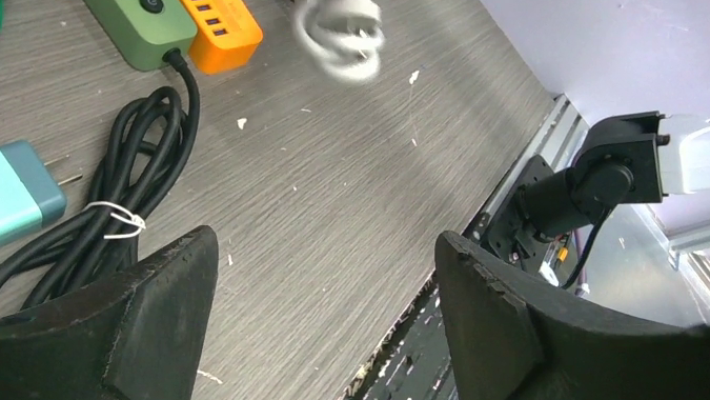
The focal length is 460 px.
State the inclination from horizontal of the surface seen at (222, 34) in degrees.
2
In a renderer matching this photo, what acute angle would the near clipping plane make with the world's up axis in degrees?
46
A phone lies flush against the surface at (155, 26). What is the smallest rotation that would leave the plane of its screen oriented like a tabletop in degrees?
2
